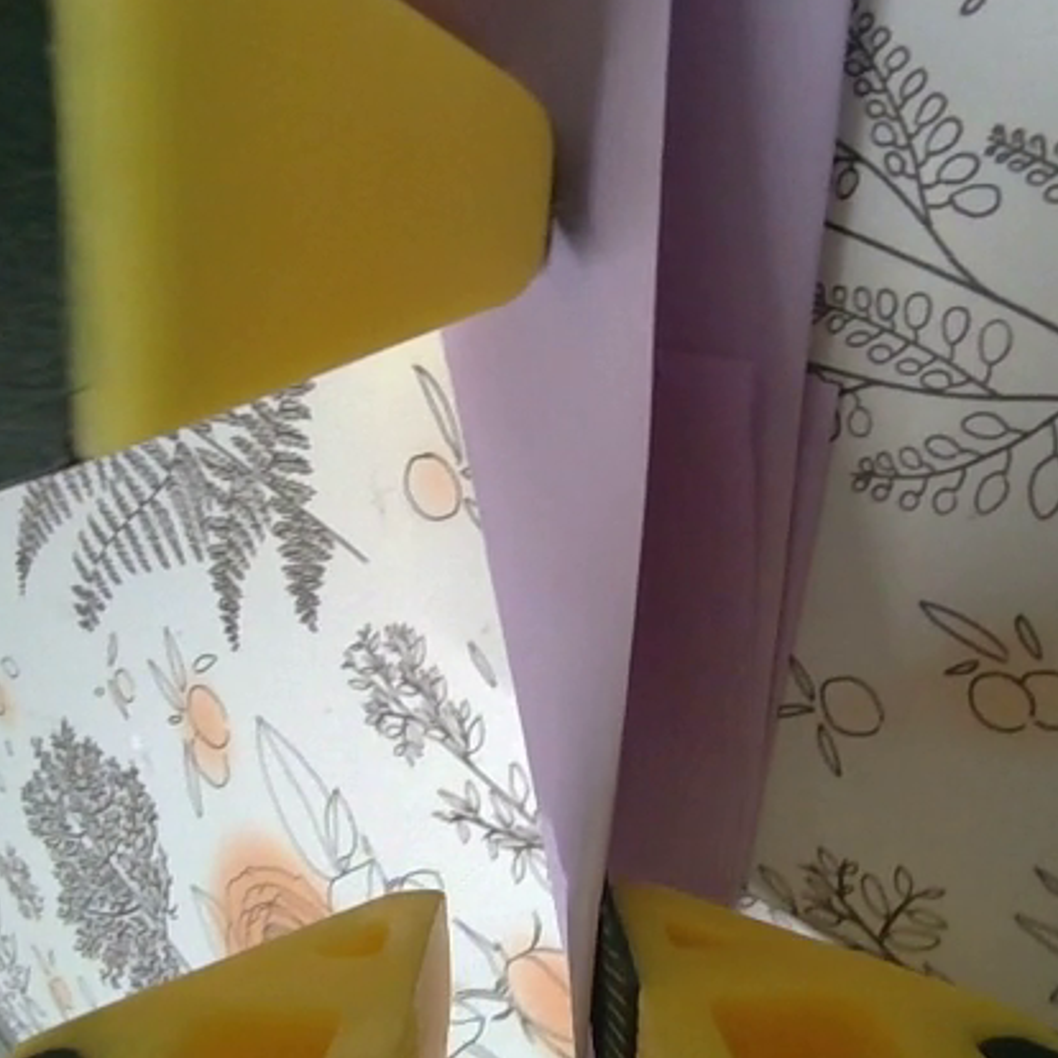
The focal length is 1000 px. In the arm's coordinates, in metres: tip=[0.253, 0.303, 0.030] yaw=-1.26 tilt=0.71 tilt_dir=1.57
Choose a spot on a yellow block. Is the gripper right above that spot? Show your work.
Yellow block: at (310, 182)
Where the gripper would land: (603, 871)
Error right in the image ≈ 0.000 m
Error up in the image ≈ 0.065 m
Image right, in the arm's axes = (cos(yaw), sin(yaw)) = (cos(-1.26), sin(-1.26)) = (0.306, -0.952)
Image up, in the arm's axes = (-sin(yaw), cos(yaw)) = (0.952, 0.306)
Move = error right × image right + error up × image up = 0.000 × (0.306, -0.952) + 0.065 × (0.952, 0.306) = (0.062, 0.020) m
Target = tip + move = (0.253, 0.303) + (0.062, 0.020) = (0.315, 0.323) m
Distance to move = √(0.062² + 0.020²) = 0.065 m
Lined up (within 0.02 m)? 0.065 ≥ 0.02, so no
